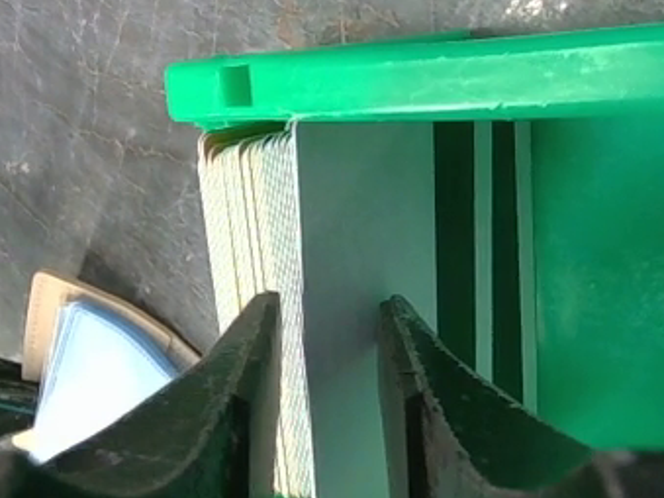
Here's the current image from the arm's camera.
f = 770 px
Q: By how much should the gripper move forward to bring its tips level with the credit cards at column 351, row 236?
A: 9 mm.
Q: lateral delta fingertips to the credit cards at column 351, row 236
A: Right: 5 mm.
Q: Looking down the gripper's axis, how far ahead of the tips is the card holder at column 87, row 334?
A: 65 mm.
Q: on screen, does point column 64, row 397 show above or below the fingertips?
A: Below.
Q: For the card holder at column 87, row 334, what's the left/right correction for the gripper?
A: Left: 88 mm.
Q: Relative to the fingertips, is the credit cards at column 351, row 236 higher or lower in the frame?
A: Higher.
